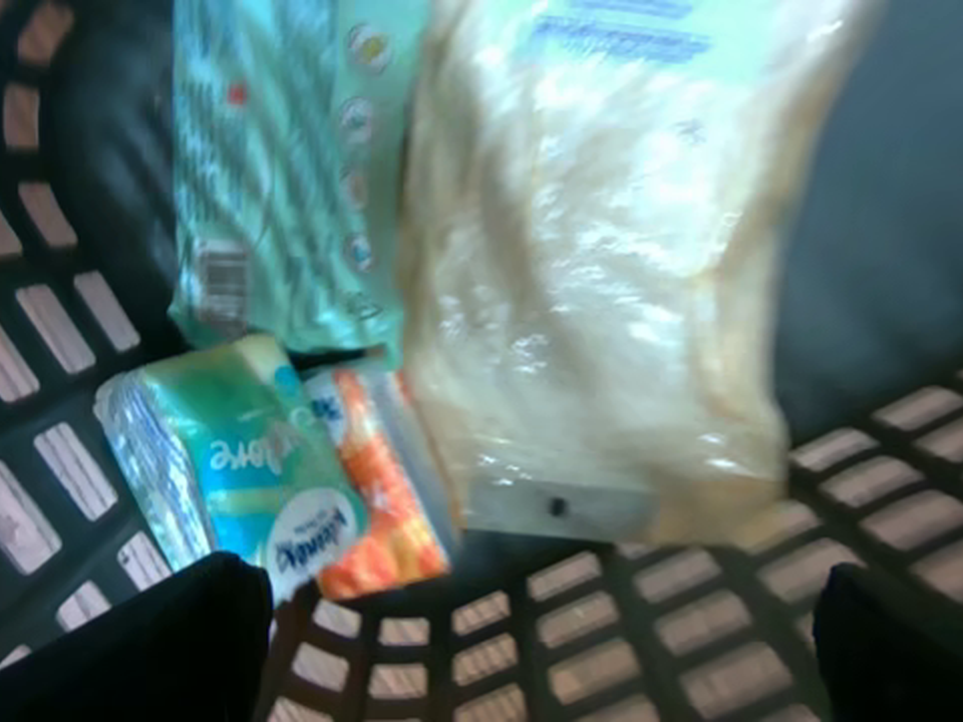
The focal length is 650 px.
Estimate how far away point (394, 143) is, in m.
0.197
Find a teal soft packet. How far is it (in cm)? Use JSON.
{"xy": [213, 428], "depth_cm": 18.0}
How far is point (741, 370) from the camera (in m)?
0.218
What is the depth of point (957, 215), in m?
0.245
